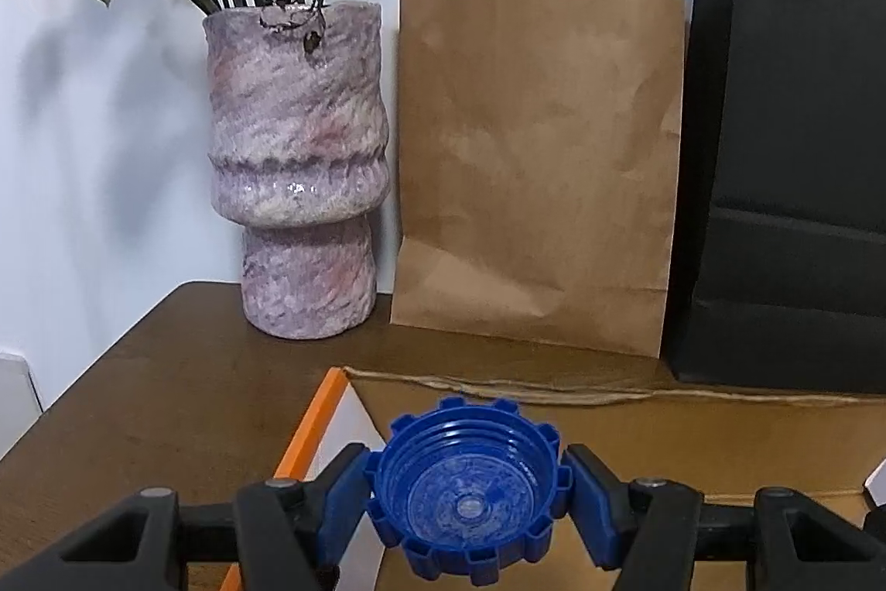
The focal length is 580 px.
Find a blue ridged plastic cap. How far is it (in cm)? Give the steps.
Position in the image: (470, 484)
Opposite edges: (371, 487), (568, 495)
Apparent size = sqrt((568 - 371)**2 + (495 - 487)**2) = 197 px
True size ~ 4.7 cm
Distance = focal length * true size / apparent size = 580 * 4.7 / 197 = 13.8 cm
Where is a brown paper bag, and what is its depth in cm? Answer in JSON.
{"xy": [538, 93], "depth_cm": 36.8}
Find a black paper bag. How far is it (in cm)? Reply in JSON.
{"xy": [848, 82], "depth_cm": 29.0}
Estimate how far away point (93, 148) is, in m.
0.482
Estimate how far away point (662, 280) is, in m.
0.398
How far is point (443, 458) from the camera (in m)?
0.147
